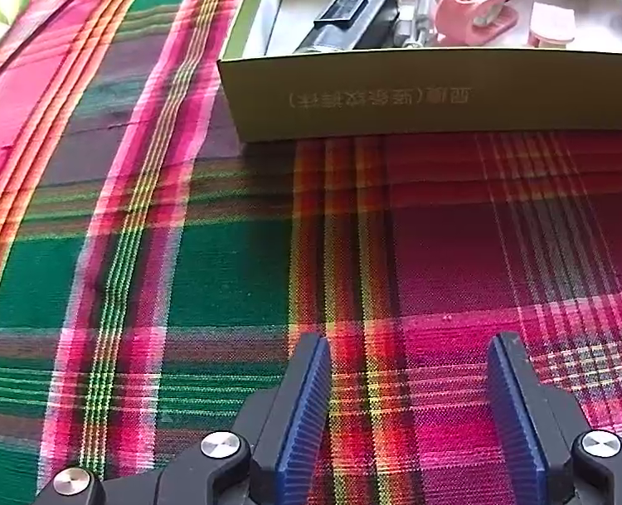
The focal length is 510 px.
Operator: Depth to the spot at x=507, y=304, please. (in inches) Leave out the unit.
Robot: 5.1
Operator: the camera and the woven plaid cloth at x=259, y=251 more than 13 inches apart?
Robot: No
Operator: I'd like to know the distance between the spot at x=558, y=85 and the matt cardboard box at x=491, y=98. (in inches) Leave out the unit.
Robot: 0.9
